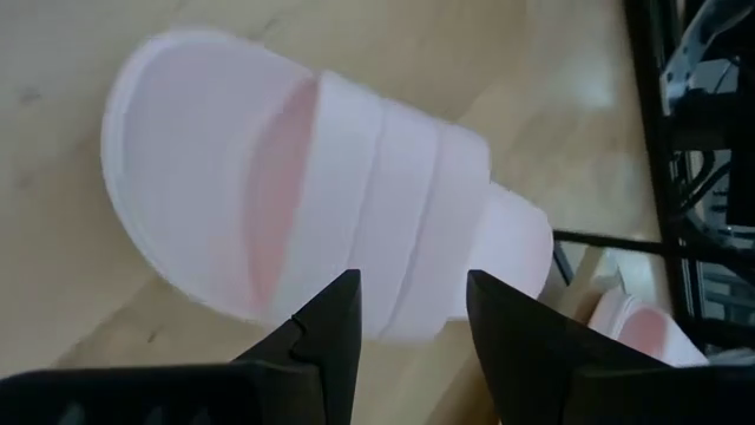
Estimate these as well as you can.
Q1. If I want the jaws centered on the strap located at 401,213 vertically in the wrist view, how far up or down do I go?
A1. 0.009 m up.

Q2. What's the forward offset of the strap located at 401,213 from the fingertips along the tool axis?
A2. 0.034 m.

